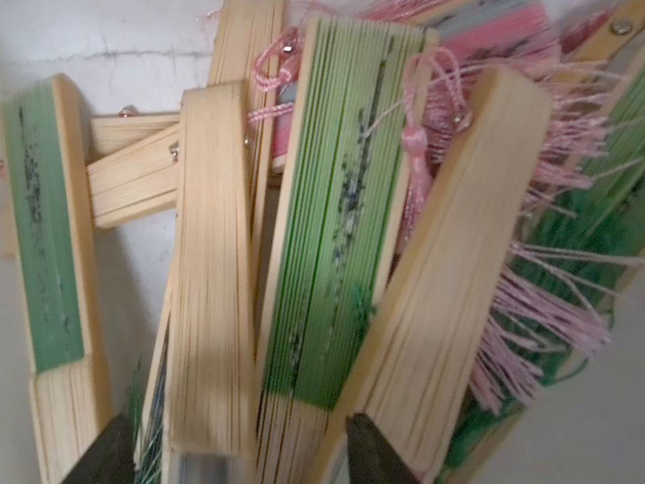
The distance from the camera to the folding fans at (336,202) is 4.8 inches.
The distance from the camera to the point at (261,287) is 5.1 inches.
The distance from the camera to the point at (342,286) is 4.8 inches.
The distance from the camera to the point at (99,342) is 5.5 inches.
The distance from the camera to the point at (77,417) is 5.2 inches.
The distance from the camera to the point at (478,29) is 5.7 inches.
